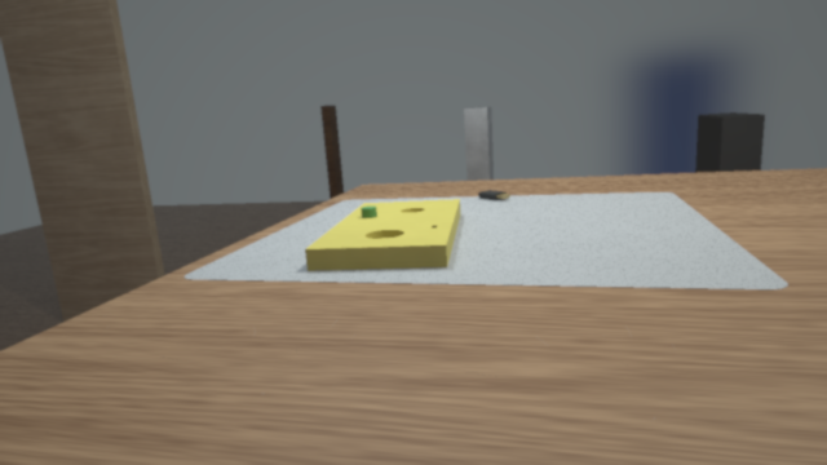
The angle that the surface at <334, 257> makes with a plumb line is 0 deg.
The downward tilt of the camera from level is 13 deg.
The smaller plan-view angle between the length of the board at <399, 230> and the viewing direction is 9 deg.
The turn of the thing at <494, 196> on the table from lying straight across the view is 54 deg.
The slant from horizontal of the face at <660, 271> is 0 deg.
